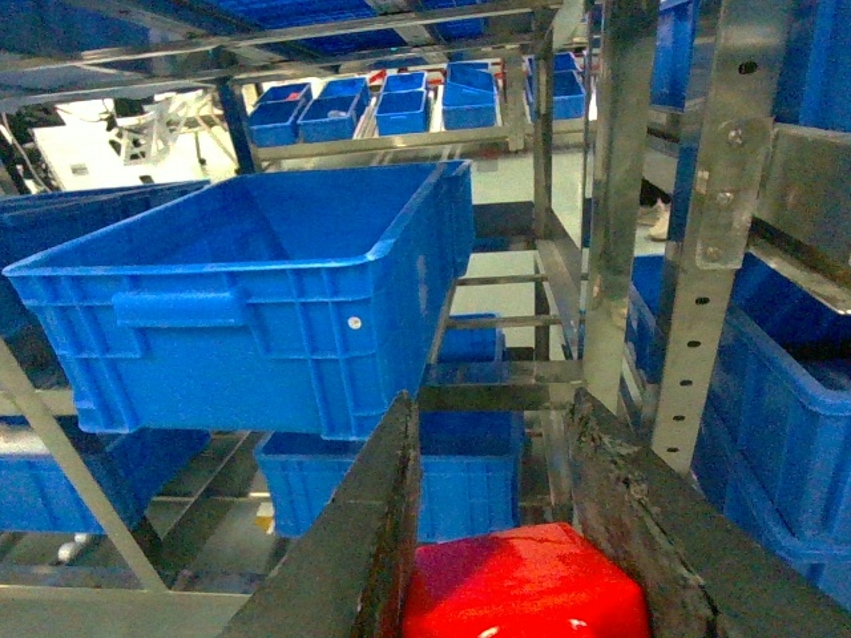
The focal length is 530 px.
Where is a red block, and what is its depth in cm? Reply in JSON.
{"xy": [525, 586], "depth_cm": 7.1}
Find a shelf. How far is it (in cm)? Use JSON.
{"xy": [718, 200], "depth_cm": 45.3}
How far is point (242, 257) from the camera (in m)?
0.815
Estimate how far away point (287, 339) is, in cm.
43.0
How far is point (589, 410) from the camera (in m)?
0.092
